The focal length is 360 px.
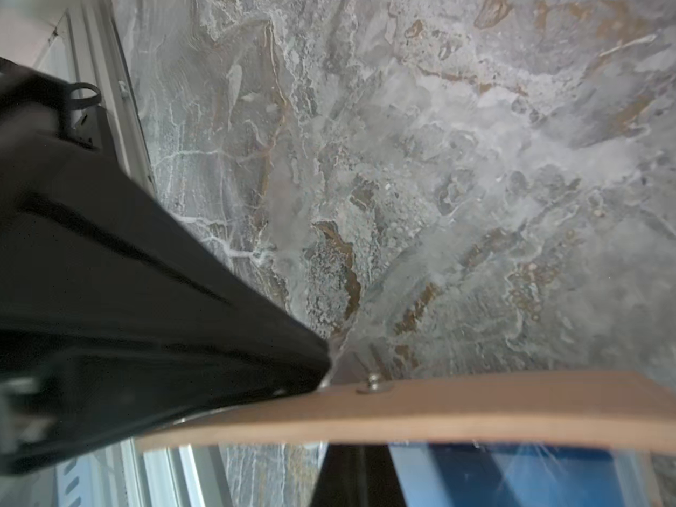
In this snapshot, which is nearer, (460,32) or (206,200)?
(460,32)

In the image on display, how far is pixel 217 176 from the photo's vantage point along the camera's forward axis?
0.216 metres

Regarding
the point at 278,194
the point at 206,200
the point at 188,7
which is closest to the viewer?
the point at 278,194

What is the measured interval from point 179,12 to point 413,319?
0.953 feet

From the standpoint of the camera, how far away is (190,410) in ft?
0.339

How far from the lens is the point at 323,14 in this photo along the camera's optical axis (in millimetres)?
187

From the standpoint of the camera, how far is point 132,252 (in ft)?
0.262

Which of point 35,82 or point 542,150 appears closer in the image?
point 35,82

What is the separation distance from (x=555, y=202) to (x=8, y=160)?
14.4 centimetres

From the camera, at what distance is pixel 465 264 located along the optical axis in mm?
129

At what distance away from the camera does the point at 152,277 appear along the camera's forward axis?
0.260ft

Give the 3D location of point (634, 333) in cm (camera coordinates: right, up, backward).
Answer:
(8.4, -2.1, -10.0)

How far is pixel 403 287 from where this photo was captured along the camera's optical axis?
0.141 metres

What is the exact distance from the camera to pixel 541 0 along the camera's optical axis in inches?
4.92

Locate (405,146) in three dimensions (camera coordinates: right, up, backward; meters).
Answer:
(0.028, 0.043, -0.149)

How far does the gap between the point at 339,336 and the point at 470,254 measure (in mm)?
62

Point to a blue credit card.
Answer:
[520,498]

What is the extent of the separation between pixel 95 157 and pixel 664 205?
15.2 cm
